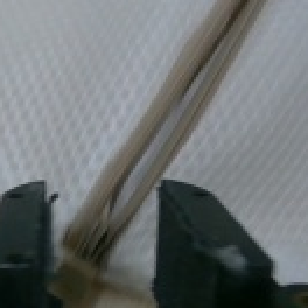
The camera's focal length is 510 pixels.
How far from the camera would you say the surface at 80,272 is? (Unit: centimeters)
About 13.7 centimeters.

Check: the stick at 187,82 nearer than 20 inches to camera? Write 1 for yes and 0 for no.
1

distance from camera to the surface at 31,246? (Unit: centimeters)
About 7.7 centimeters from the camera.

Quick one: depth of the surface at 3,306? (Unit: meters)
0.071 meters or so.

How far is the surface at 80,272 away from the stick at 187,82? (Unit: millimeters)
Just about 77 millimeters.

